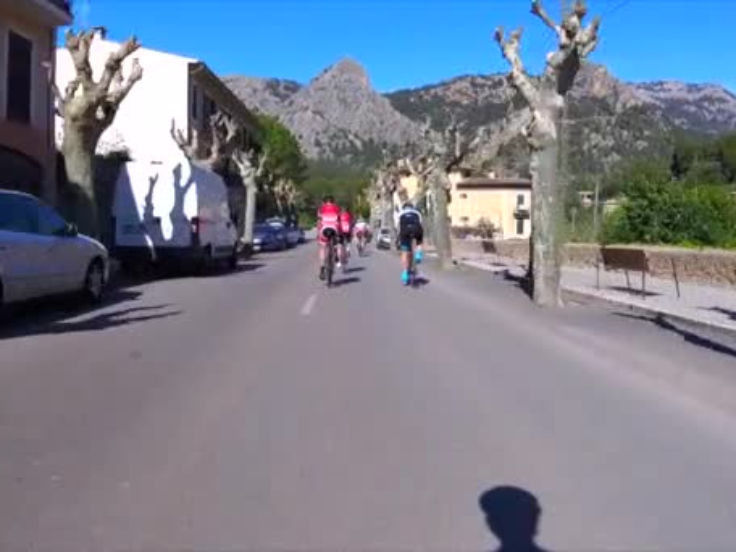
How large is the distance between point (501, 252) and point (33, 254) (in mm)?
29025

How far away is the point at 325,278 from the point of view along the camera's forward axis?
20845mm

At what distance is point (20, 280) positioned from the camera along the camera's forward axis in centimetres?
1213

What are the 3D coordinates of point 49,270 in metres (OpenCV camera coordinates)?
(-4.28, -0.08, 13.09)

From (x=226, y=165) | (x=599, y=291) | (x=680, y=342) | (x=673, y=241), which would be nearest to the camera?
(x=680, y=342)

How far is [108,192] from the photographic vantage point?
29.0 meters

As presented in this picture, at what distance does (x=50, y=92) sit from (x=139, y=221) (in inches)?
222

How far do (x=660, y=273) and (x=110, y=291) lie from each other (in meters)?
13.5

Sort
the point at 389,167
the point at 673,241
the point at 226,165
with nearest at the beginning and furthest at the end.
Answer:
the point at 673,241 < the point at 226,165 < the point at 389,167

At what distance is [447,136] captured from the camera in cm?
3776

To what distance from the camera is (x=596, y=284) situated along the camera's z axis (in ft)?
73.1

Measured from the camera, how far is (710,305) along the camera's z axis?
16.8 meters

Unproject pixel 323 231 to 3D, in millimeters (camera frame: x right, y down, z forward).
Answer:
(-893, -893, 19689)

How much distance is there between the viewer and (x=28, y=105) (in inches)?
947

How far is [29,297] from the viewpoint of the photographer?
1259 cm

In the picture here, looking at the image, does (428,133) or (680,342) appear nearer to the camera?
(680,342)

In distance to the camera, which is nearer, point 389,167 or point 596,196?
point 596,196

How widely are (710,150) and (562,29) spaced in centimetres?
5387

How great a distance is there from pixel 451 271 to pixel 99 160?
12.2 metres

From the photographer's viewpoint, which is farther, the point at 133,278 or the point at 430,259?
the point at 430,259

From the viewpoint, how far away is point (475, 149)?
37.3m

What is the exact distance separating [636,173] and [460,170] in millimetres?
8261

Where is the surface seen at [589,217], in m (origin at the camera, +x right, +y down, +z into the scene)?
(9.53, -2.53, 42.29)
